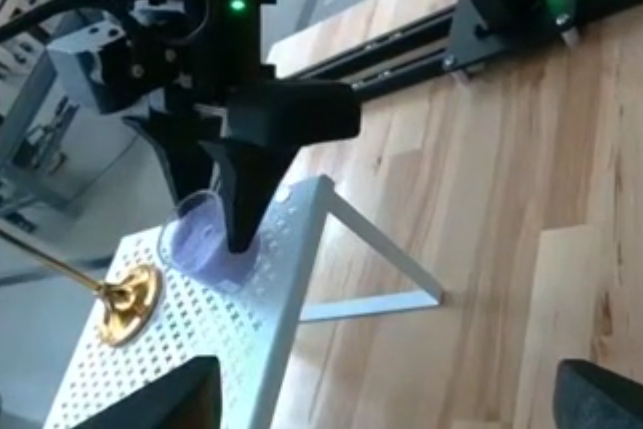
Fingertips: closer than 5 in to the pale lilac candle seen at (193, 239)? Answer yes or no.
no

